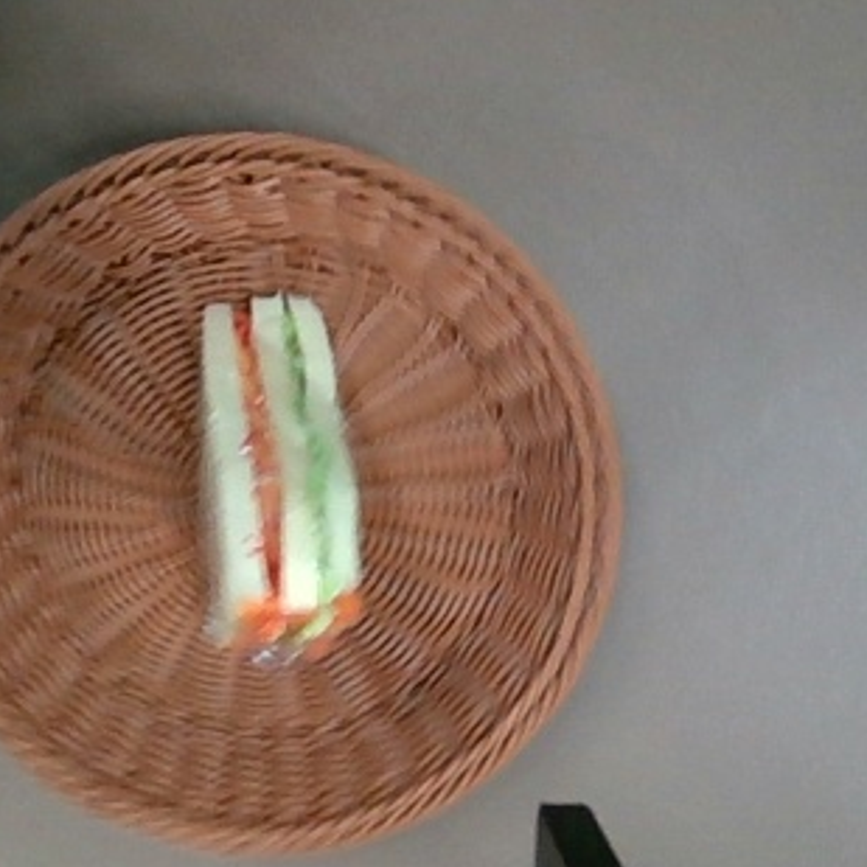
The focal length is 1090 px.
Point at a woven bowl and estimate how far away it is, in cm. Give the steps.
Location: (18, 615)
Edges: (253, 133), (253, 851)
Size in pixels = 851 − 133 = 718 px
True size ≈ 29.1 cm
Distance from the camera = focal length × true size ÷ size in pixels = 1090 × 29.1 ÷ 718 = 44.2 cm
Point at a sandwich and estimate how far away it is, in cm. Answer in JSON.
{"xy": [276, 472], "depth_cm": 38.7}
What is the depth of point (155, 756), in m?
0.47
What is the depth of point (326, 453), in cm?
39.6
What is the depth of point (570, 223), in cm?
45.2
